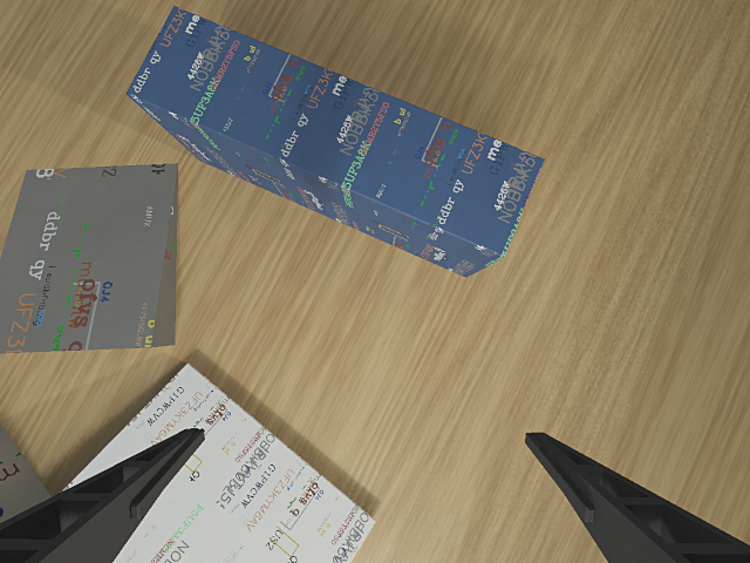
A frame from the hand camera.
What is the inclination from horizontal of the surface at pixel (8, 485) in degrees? 69
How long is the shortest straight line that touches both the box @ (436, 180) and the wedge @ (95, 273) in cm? 1.6
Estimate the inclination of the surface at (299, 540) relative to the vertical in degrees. 72
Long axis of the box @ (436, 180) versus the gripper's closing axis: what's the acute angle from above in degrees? 23
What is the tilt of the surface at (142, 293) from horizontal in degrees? 12
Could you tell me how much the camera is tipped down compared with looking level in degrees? 84
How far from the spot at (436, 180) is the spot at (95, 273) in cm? 22.6
